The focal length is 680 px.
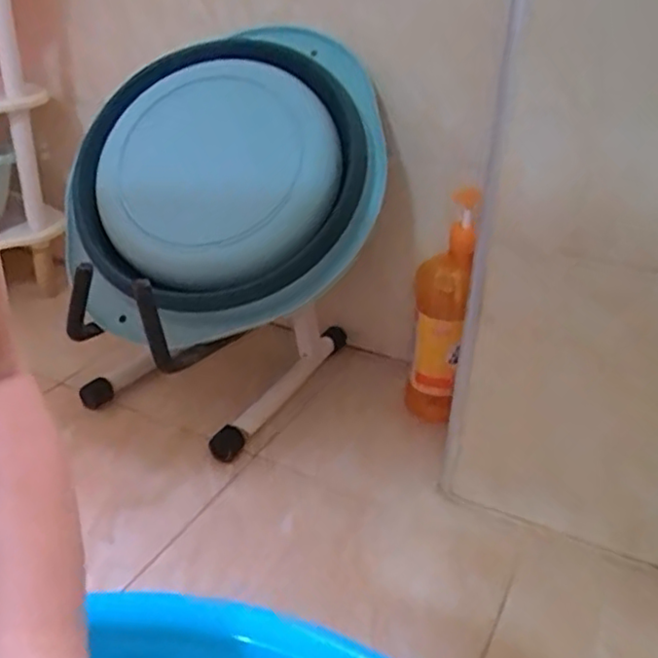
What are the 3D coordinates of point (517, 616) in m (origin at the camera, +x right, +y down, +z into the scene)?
(0.160, 0.244, 0.579)

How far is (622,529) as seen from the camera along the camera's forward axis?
2.130 feet

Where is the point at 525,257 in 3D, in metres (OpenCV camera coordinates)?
(0.163, -0.059, 0.565)

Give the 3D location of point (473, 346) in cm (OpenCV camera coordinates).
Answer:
(13.4, 1.6, 63.4)

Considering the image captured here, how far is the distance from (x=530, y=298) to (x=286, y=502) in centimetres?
32.5

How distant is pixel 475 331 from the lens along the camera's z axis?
630mm

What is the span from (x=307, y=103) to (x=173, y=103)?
0.483ft

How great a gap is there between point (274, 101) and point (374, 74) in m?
0.153

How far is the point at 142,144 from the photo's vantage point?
74.6 cm

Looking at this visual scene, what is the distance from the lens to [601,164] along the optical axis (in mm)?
479

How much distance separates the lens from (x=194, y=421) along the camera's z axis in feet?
2.739

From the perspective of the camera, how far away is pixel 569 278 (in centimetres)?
57.6

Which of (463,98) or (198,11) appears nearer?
(463,98)

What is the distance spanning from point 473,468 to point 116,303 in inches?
16.57

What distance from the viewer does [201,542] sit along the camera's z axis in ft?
2.159

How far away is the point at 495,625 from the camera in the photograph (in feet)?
1.869

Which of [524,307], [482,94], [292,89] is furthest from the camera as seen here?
[292,89]

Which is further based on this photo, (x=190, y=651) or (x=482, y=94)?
(x=482, y=94)

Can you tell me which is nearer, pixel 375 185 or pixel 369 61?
pixel 375 185

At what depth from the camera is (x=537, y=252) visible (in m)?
0.560

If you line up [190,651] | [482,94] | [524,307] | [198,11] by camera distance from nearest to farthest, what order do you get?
[190,651]
[524,307]
[482,94]
[198,11]

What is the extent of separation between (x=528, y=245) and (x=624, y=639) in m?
0.336

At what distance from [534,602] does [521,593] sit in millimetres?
13
